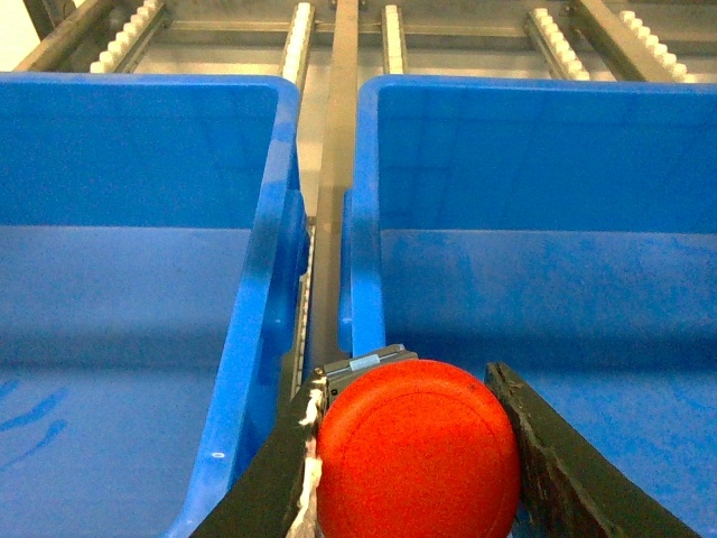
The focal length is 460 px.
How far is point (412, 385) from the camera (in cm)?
7.8
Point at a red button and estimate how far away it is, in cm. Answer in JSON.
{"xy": [417, 454], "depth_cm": 7.7}
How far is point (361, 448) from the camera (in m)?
0.076
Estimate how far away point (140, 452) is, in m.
0.328
